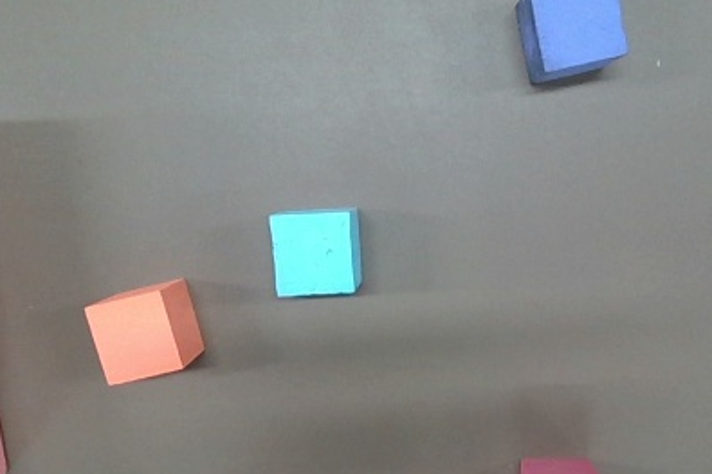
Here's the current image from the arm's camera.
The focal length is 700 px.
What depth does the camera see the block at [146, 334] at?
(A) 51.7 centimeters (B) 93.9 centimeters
A
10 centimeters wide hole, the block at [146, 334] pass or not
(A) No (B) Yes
B
